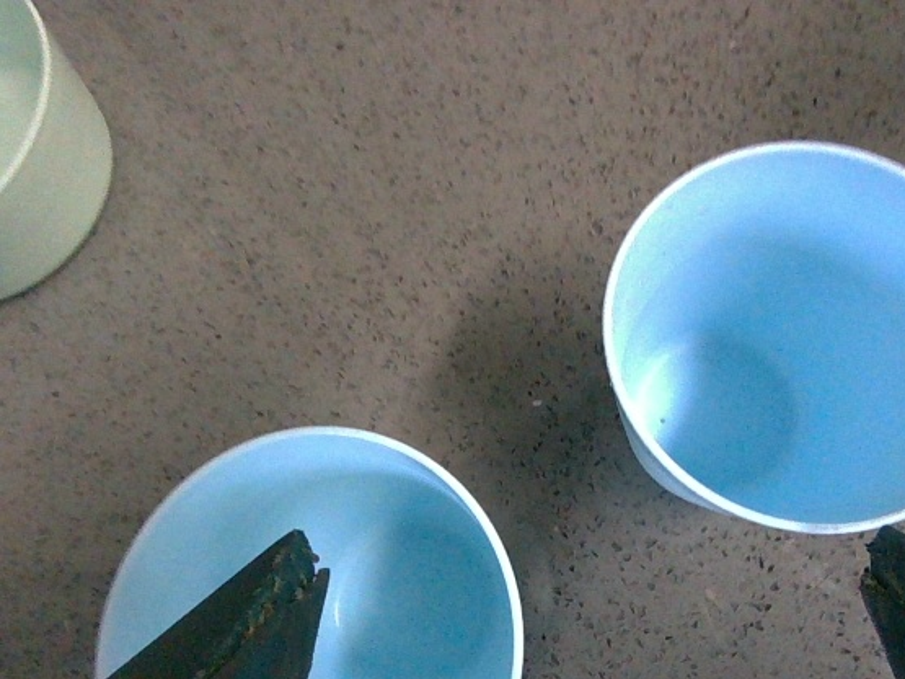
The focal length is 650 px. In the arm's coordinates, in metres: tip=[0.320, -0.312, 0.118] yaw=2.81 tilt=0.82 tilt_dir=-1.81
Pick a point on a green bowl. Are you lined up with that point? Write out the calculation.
Green bowl: pixel (41, 146)
Going straight down, the gripper lands at: (577, 568)
Gap right in the picture: about -0.163 m
Gap up in the picture: about 0.120 m
Picture right, in the arm's axes = (cos(yaw), sin(yaw)) = (cos(2.81), sin(2.81)) = (-0.946, 0.326)
Picture up, in the arm's axes = (-sin(yaw), cos(yaw)) = (-0.326, -0.946)
Move = gap right * picture right + gap up * picture up = -0.163 * (-0.946, 0.326) + 0.120 * (-0.326, -0.946) = (0.115, -0.167) m
Target = tip + move = (0.320, -0.312) + (0.115, -0.167) = (0.435, -0.479) m
Length of the move = sqrt(0.115^2 + (-0.167)^2) = 0.203 m
Lined up (within 0.02 m)? 0.203 >= 0.02, so no
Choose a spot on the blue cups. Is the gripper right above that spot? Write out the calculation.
Blue cups: pixel (817, 335)
Going straight down, the gripper lands at: (577, 568)
Gap right in the picture: about 0.065 m
Gap up in the picture: about 0.060 m
Picture right, in the arm's axes = (cos(yaw), sin(yaw)) = (cos(2.81), sin(2.81)) = (-0.946, 0.326)
Picture up, in the arm's axes = (-sin(yaw), cos(yaw)) = (-0.326, -0.946)
Move = gap right * picture right + gap up * picture up = 0.065 * (-0.946, 0.326) + 0.060 * (-0.326, -0.946) = (-0.081, -0.036) m
Target = tip + move = (0.320, -0.312) + (-0.081, -0.036) = (0.239, -0.348) m
Length of the move = sqrt((-0.081)^2 + (-0.036)^2) = 0.089 m
Lined up (within 0.02 m)? 0.089 >= 0.02, so no
